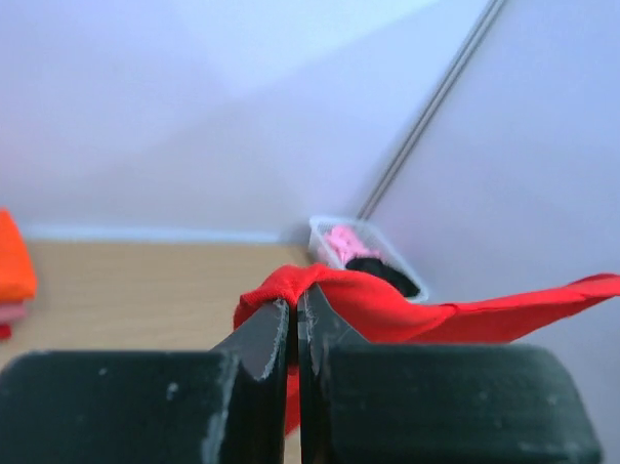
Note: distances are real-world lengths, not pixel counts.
> Compute the norm of the vector from point x=494, y=216 to point x=435, y=70.
41.8 cm
> Compute the norm of the vector from point x=319, y=309 to point x=388, y=22.
96.7 cm
> Compute the norm of the vector from point x=248, y=79 to point x=292, y=50.
11.3 cm
> depth from camera for point x=146, y=205
94.2 cm
> Let me know the depth of point x=494, y=216.
101.4 cm
> How far away does point x=388, y=22 sit from the point where this was shot?
91.2 cm
> Judge whether point x=319, y=309 lies more than 4 cm away from the camera. Reply YES or NO.
YES
> What's the difference between how far point x=435, y=70 is and how far point x=248, y=79 is from the camera?
21.5 cm
